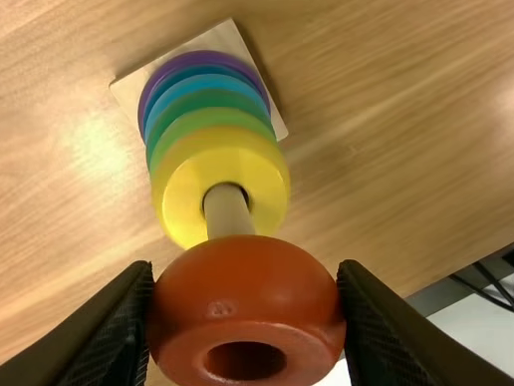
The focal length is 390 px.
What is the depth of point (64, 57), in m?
0.236
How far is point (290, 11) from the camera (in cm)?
24.9
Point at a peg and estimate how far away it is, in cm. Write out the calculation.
Pixel: (228, 213)
Edges: (204, 215), (248, 206)
Size in the image = √((248 - 204)² + (215 - 206)²) = 45 px
Real size ≈ 1.4 cm
Distance = focal length · real size / size in the image = 390 · 1.4 / 45 = 12.1 cm
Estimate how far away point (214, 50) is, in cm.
22.9
